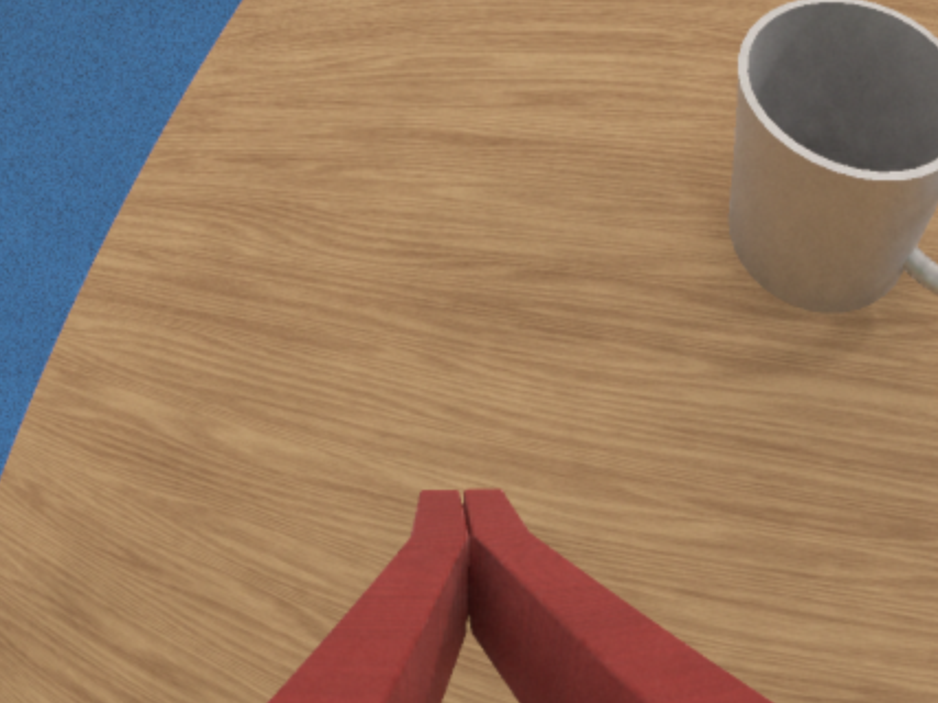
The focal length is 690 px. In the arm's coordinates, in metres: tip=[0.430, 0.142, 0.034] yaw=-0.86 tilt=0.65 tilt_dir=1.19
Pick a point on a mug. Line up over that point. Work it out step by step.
Mug: at (860, 117)
Spot straight below the gripper: (543, 576)
Gap right in the picture ~ 0.153 m
Gap up in the picture ~ 0.150 m
Picture right, in the arm's axes = (cos(yaw), sin(yaw)) = (cos(-0.86), sin(-0.86)) = (0.652, -0.758)
Picture up, in the arm's axes = (-sin(yaw), cos(yaw)) = (0.758, 0.652)
Move = gap right * picture right + gap up * picture up = 0.153 * (0.652, -0.758) + 0.150 * (0.758, 0.652) = (0.213, -0.018) m
New position = tip + move = (0.430, 0.142) + (0.213, -0.018) = (0.643, 0.124) m
Length of the move = sqrt(0.213**2 + (-0.018)**2) = 0.214 m
Lined up before moving (within 0.02 m)? 0.214 >= 0.02, so no
